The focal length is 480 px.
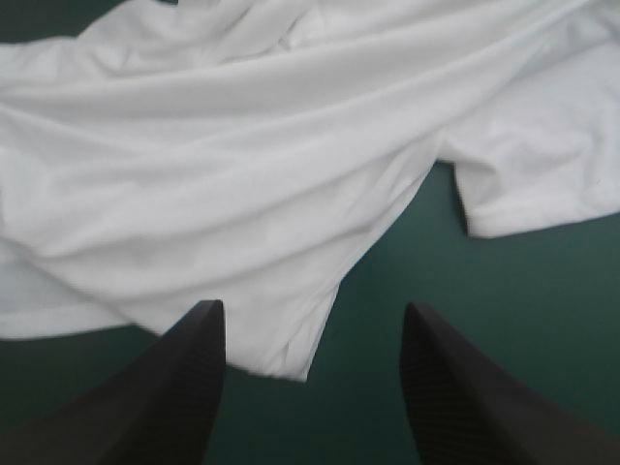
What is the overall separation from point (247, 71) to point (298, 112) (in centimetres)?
4.2

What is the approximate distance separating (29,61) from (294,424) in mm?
289

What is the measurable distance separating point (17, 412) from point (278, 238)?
0.198 metres

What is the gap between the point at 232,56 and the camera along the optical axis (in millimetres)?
308

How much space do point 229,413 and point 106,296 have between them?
0.104 meters

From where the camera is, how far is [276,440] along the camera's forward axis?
0.971 feet

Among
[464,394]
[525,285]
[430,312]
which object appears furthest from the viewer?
[525,285]

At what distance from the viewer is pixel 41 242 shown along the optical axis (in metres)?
0.307

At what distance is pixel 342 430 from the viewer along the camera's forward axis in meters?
0.294

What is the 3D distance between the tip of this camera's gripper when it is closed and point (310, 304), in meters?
0.175

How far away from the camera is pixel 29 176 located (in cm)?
31.1

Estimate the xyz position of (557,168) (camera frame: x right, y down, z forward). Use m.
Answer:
(0.151, -0.026, 0.293)

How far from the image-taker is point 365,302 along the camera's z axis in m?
0.297

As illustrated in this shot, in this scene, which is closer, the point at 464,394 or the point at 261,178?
the point at 464,394

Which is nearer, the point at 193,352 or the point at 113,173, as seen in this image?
the point at 193,352

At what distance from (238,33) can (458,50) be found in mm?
139

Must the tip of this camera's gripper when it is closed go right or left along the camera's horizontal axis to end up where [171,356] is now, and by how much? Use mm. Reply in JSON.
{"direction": "left", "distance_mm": 27}

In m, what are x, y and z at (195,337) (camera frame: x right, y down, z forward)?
(-0.023, 0.026, 0.097)

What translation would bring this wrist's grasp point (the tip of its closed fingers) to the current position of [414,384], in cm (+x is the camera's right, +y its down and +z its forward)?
(2.3, 0.7, -1.3)

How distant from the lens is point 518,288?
0.291 metres

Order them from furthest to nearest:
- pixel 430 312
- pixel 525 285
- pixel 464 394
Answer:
pixel 525 285, pixel 430 312, pixel 464 394

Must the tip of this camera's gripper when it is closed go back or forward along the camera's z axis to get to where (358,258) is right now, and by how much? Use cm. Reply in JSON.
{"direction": "forward", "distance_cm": 17.5}

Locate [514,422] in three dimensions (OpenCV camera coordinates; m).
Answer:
(0.030, 0.031, 0.070)

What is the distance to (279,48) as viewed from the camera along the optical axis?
30.7 cm

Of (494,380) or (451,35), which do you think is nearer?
(494,380)

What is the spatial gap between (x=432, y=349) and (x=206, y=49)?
0.265 m

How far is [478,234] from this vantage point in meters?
0.294
